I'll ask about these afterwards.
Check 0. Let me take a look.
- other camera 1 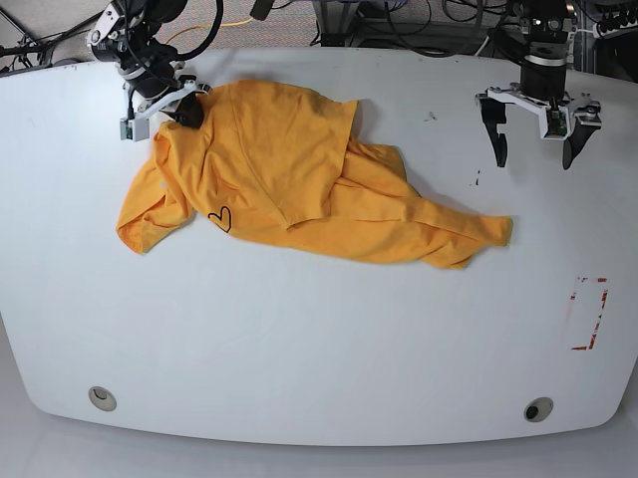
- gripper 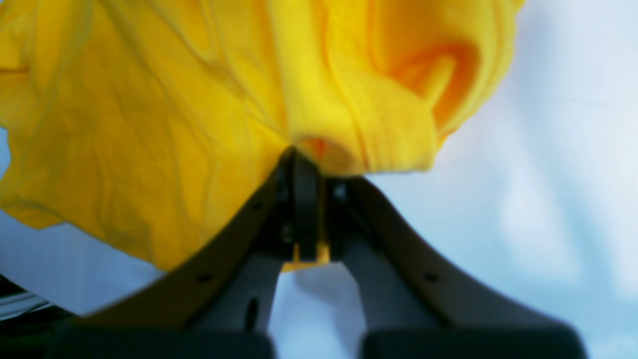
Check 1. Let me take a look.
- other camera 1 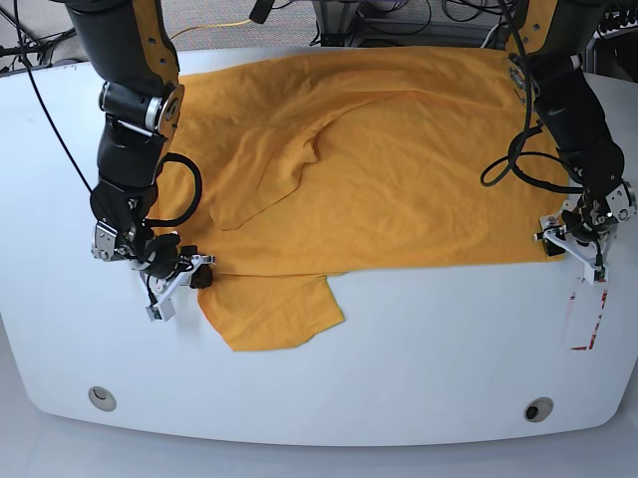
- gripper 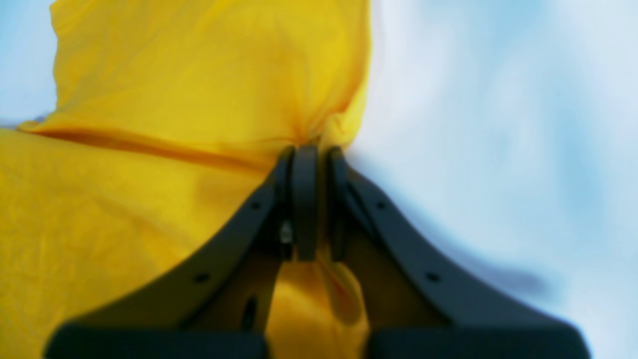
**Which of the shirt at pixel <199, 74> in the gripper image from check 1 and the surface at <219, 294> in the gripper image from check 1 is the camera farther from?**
the shirt at pixel <199, 74> in the gripper image from check 1

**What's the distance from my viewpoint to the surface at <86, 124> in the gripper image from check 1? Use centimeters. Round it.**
15 centimeters

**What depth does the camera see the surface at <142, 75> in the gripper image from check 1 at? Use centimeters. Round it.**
15 centimeters

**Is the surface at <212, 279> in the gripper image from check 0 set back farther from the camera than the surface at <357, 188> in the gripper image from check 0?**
no

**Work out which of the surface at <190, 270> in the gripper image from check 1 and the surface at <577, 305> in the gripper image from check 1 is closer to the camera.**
the surface at <190, 270> in the gripper image from check 1

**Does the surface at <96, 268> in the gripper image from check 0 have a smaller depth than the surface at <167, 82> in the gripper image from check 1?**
no

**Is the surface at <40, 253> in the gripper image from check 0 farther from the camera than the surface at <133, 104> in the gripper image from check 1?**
yes

